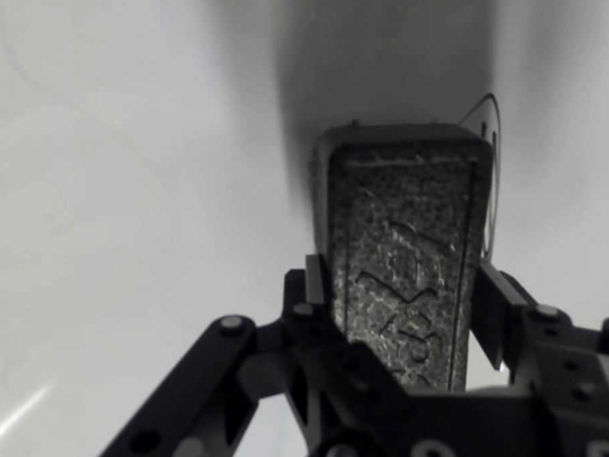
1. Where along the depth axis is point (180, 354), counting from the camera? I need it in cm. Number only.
21.0
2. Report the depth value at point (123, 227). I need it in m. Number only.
0.198
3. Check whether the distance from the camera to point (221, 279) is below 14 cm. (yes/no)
No
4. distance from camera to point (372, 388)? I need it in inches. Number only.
3.5
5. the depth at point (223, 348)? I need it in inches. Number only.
4.3
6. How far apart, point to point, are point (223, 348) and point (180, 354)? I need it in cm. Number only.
11.0
